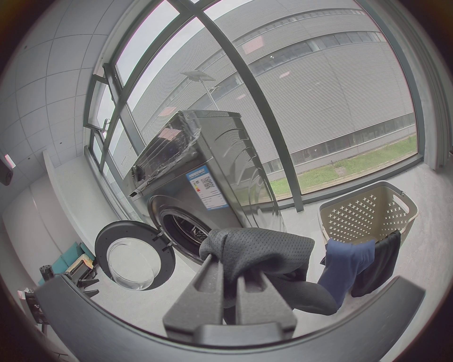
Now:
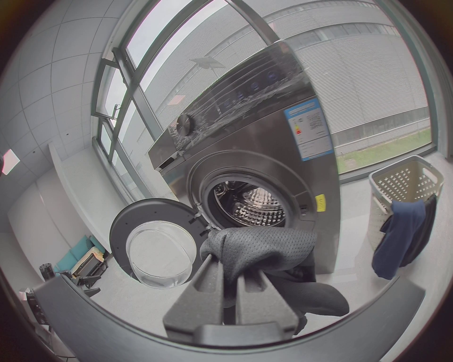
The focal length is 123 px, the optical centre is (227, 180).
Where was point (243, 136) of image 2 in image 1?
[168, 188]
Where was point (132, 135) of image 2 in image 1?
[121, 149]
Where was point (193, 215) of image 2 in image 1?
[156, 234]
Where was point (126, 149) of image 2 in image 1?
[116, 161]
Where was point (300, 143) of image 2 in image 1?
[202, 197]
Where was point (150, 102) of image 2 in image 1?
[136, 121]
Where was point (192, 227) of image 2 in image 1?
[156, 244]
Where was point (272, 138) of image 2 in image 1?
[184, 192]
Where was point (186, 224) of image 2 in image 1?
[151, 241]
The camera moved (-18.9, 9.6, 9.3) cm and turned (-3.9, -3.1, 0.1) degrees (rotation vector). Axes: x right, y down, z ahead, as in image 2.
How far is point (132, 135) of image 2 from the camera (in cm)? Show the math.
Same point in image 1: (121, 149)
Lens distortion: too large to triangulate
Depth ≈ 175.2 cm
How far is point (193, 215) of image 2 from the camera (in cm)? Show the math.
Same point in image 1: (156, 234)
Lens distortion: too large to triangulate
Depth ≈ 47.6 cm
